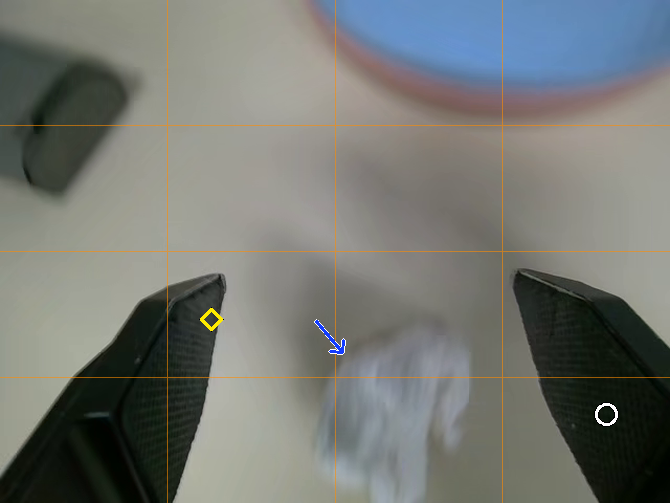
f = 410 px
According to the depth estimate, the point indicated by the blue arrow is 5.8 inches from the camera.
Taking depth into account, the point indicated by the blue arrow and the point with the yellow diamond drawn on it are 2.6 inches apart.
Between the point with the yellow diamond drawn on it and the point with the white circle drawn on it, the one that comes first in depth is the point with the white circle drawn on it.
